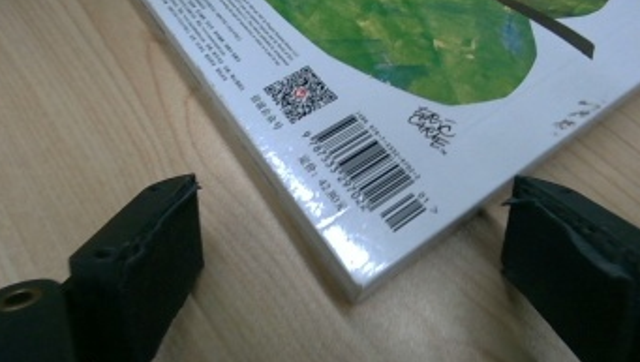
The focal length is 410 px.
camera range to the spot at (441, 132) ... 9 cm.
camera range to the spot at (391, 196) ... 8 cm.
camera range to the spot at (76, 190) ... 11 cm.
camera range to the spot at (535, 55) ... 10 cm.
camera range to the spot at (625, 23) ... 10 cm.
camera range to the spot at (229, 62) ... 12 cm.
